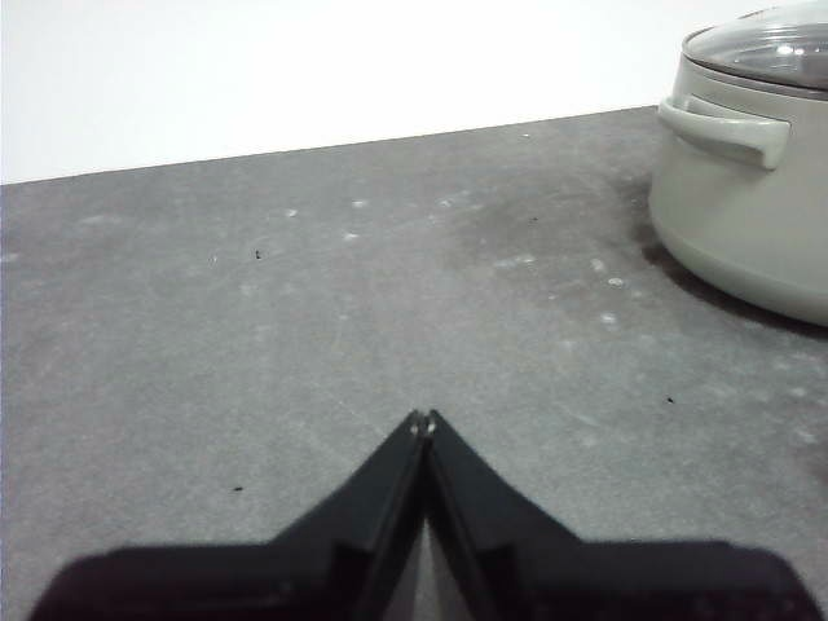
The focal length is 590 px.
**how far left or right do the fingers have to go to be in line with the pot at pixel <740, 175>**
right by 6.8 inches

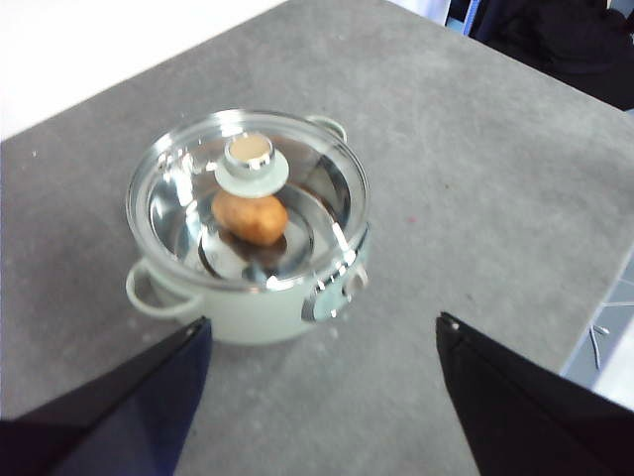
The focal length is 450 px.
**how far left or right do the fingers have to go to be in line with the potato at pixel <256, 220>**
left by 3.0 inches

